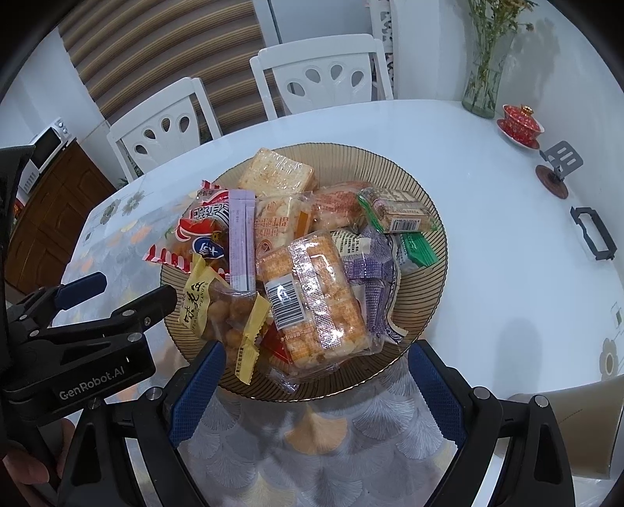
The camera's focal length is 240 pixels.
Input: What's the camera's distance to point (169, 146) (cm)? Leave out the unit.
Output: 56.2
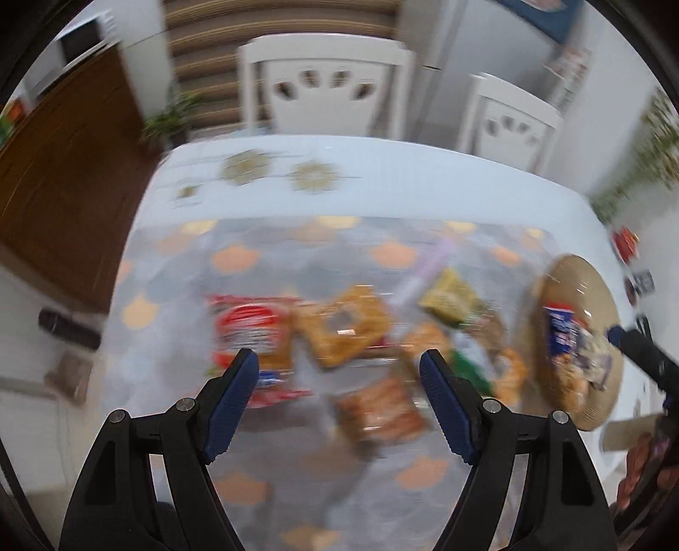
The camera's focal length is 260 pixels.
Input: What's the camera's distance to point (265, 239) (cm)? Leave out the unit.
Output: 31.7
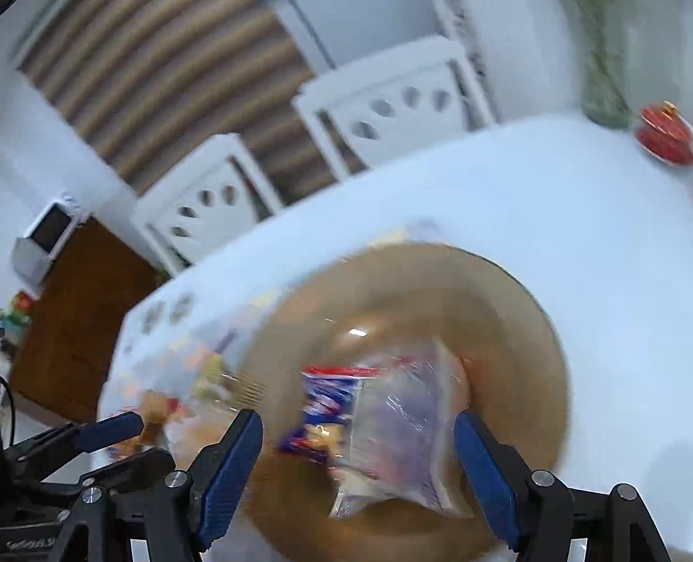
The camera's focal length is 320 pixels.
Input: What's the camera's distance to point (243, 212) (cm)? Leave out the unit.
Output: 71.8
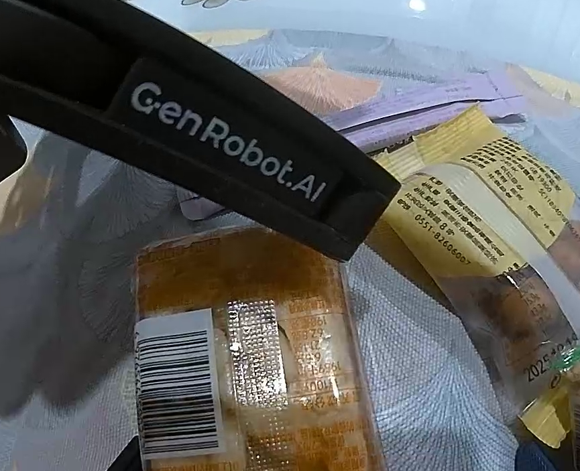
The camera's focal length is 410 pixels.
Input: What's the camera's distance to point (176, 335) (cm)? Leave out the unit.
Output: 8.5
